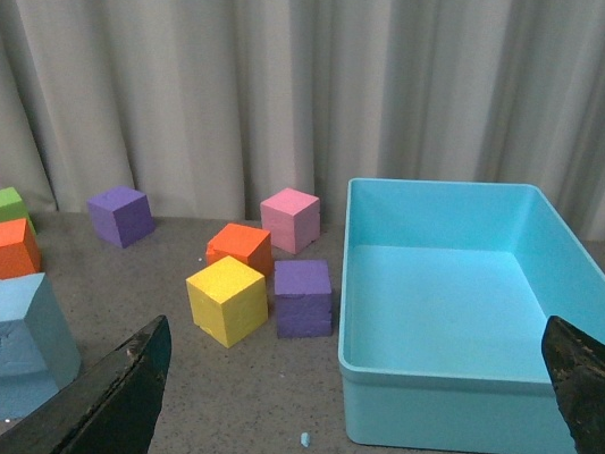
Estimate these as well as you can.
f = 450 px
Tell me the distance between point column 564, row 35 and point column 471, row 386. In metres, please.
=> 0.486 m.
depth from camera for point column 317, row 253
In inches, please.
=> 24.9 in.
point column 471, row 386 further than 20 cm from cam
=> Yes.
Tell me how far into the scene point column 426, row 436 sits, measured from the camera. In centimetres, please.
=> 35.8 cm.
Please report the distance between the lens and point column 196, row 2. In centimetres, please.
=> 56.0 cm.
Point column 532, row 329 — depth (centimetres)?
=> 48.6 cm.
